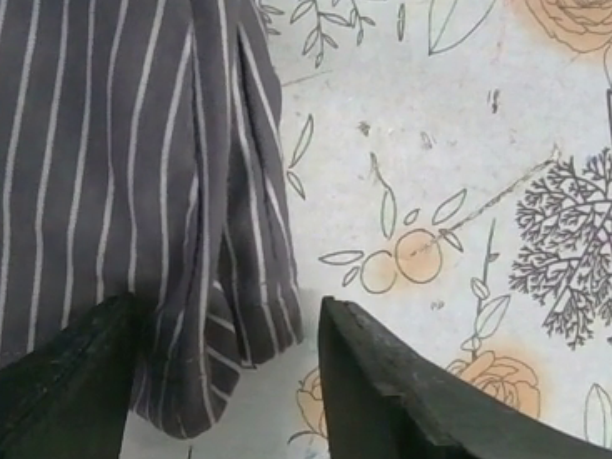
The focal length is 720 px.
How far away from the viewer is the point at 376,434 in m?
0.094

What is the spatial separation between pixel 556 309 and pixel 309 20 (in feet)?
0.298

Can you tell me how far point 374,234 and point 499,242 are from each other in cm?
3.1

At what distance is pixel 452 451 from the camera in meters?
0.072

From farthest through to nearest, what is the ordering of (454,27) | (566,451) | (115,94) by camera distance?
(454,27), (115,94), (566,451)

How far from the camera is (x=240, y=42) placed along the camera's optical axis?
14.4cm

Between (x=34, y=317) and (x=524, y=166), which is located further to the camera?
(x=524, y=166)

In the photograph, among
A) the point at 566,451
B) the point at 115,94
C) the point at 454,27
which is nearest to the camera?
the point at 566,451

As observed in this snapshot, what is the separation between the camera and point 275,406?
6.46 inches

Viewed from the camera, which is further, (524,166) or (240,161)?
(524,166)

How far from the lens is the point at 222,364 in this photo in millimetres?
158

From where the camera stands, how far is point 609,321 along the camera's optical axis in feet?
0.604

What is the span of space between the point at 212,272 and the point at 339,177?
0.036 metres

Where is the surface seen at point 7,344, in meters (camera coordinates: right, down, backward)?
(-0.063, 0.024, -0.145)

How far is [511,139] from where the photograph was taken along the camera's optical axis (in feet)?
0.559

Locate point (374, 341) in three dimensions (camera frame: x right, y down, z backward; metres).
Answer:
(0.010, 0.018, -0.114)

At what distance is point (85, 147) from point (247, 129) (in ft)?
0.109

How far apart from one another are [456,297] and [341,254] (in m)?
0.030

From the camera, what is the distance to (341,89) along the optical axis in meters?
0.158

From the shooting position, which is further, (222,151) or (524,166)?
(524,166)

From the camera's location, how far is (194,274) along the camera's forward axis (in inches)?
5.74

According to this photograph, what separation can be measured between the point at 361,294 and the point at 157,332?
0.047m

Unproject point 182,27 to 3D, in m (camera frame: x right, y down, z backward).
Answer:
(-0.024, -0.039, -0.137)
